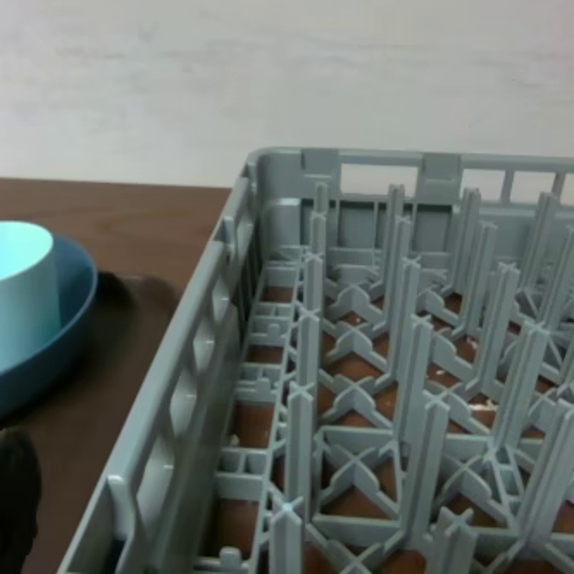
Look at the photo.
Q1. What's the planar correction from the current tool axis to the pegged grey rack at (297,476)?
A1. left 1 mm, down 115 mm

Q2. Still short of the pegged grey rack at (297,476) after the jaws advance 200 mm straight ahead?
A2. no

